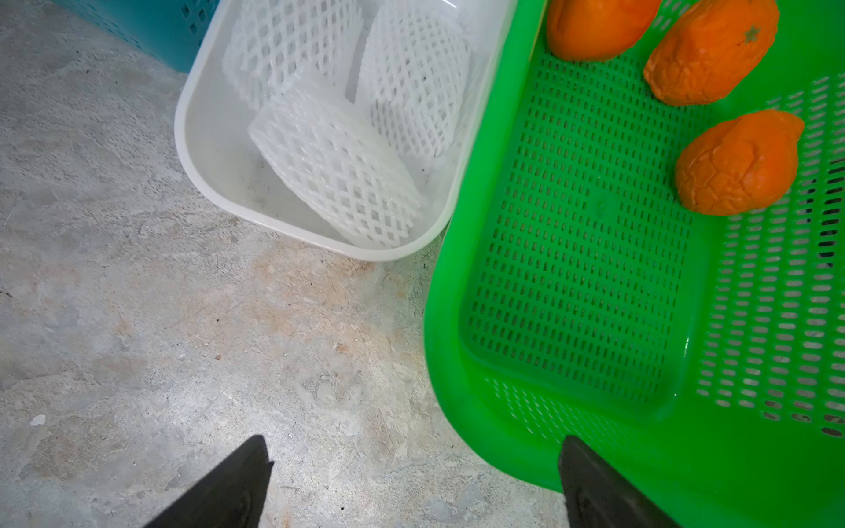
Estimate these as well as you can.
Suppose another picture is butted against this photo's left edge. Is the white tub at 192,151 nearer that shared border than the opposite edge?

Yes

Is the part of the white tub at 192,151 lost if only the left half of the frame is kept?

No

